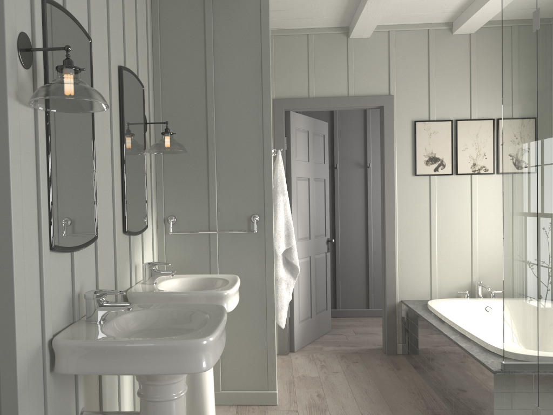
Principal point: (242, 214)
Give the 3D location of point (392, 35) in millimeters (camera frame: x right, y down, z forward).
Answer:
(1255, -1497, 3993)

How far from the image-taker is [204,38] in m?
3.07

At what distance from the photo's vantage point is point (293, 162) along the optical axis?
4155mm

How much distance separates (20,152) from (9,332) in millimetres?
523

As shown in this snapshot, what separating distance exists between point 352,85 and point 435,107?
2.32 feet

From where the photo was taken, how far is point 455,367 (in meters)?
2.89

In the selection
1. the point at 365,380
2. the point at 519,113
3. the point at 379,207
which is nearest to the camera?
the point at 519,113

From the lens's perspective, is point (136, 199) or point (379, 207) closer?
point (136, 199)

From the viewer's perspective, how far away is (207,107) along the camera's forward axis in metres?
3.08

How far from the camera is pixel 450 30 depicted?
397cm

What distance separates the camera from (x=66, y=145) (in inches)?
67.3

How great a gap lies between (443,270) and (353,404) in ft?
5.10

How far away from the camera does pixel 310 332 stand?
14.5 ft

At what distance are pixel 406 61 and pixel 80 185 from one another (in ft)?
10.4

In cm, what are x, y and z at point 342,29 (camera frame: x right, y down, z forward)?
(84, -156, 401)

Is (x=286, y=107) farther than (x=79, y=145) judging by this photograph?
Yes

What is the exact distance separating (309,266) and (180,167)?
6.02 feet

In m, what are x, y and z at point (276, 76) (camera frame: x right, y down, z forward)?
(0.29, -1.18, 4.07)

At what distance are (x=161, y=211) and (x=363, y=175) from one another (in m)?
2.95

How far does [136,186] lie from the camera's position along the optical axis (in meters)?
2.60

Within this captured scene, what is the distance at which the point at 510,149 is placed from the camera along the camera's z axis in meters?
2.28

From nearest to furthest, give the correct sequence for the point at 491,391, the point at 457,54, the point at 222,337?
the point at 222,337 < the point at 491,391 < the point at 457,54

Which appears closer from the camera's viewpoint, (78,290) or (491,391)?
(78,290)
